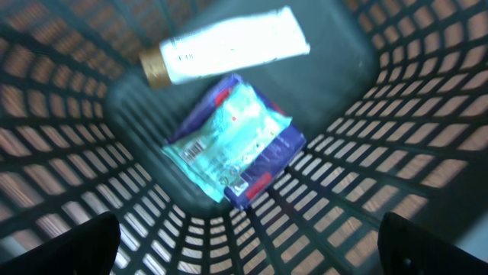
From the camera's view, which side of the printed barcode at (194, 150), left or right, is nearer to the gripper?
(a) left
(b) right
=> (b)
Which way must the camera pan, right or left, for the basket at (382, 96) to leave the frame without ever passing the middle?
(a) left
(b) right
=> (a)
